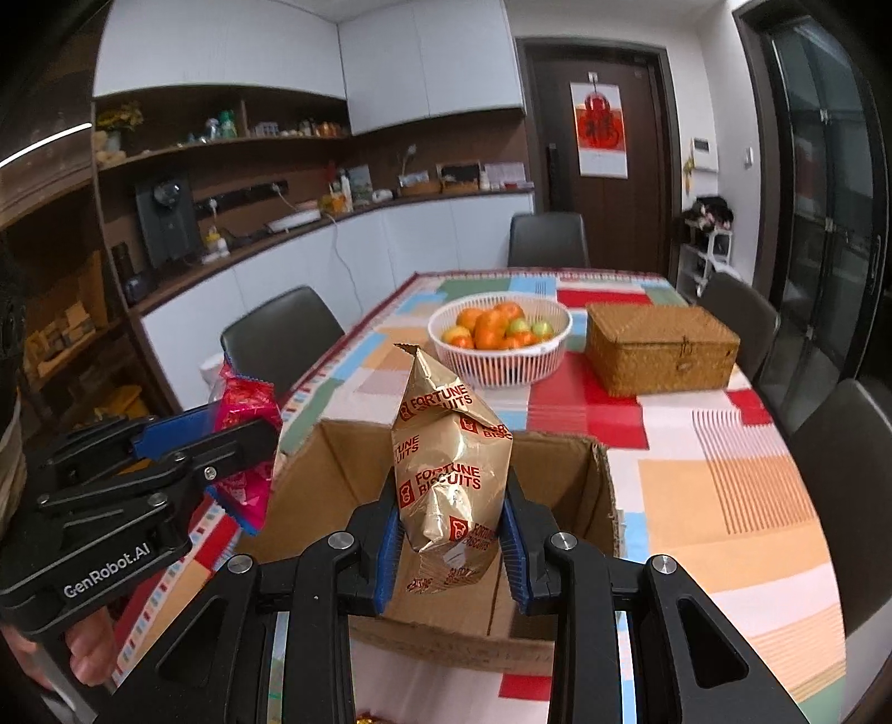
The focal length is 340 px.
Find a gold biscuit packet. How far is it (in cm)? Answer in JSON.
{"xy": [450, 443], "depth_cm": 10.1}
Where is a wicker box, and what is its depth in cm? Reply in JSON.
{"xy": [642, 350], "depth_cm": 44.0}
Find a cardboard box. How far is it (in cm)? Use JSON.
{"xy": [472, 627], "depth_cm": 24.6}
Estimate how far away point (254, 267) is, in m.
1.03
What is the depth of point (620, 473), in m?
0.37
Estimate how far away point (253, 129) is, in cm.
113.4
